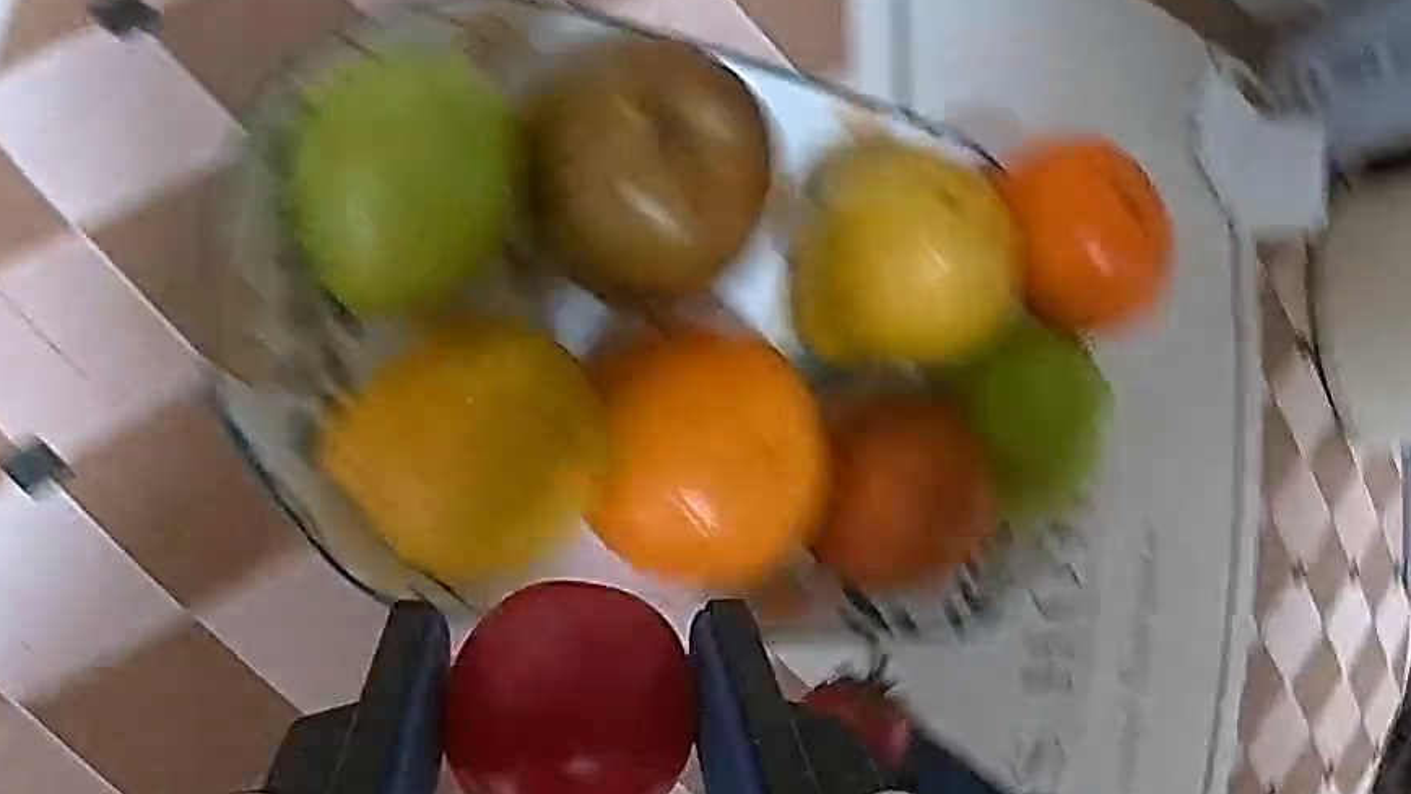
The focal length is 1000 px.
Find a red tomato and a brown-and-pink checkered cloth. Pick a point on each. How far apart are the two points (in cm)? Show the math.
Red tomato: at (568, 703), depth ≈ 10.9 cm
Brown-and-pink checkered cloth: at (166, 174), depth ≈ 24.4 cm
Difference across the image ≈ 13.7 cm
Depth difference = 24.4 − 10.9 = 13.5 cm
Straight-line distance = √(difference across the image² + depth difference²) = √(13.7² + 13.5²) = 19.2 cm
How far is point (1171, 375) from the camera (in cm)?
37.8
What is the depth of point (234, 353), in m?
0.22
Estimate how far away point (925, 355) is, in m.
0.27
